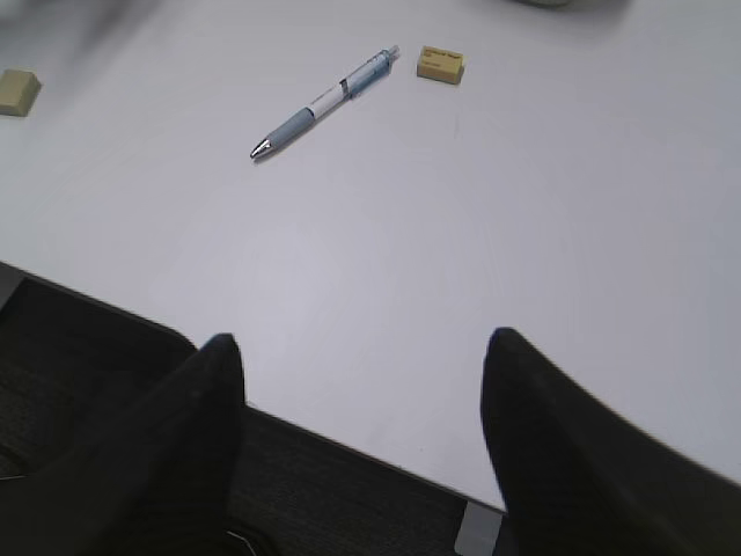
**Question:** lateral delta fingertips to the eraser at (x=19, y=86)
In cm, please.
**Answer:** 23.8 centimetres to the left

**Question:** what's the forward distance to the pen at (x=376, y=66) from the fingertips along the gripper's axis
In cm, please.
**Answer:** 34.7 centimetres

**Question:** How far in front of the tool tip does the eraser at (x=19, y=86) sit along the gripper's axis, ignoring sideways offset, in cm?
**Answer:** 32.2 centimetres

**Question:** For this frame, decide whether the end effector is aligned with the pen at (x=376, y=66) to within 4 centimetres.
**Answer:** yes

